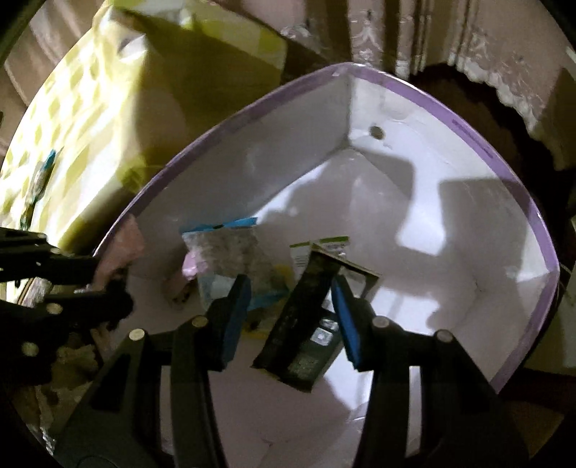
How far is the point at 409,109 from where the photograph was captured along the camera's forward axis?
14.3 cm

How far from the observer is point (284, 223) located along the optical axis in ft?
0.757

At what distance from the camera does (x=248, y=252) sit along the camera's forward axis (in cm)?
20.2

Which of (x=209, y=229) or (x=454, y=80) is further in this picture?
(x=454, y=80)

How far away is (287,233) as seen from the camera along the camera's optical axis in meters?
0.226

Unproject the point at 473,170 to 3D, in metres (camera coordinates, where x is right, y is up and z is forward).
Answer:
(0.137, 0.040, 0.121)

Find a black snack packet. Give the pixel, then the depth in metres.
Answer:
[306, 317], 0.182 metres

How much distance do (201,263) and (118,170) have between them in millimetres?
105

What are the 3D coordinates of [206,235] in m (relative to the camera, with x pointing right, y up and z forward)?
(-0.079, -0.011, 0.194)

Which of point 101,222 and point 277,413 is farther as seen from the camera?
point 277,413

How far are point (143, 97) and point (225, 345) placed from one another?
7.48 inches

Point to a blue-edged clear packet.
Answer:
[230, 252]

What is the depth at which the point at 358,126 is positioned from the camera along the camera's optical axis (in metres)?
0.207

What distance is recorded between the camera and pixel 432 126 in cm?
13.4

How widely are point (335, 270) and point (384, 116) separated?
0.477ft

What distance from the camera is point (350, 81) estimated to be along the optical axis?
15.7 cm

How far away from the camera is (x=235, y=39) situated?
8.95 inches

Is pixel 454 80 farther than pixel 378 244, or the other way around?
pixel 454 80
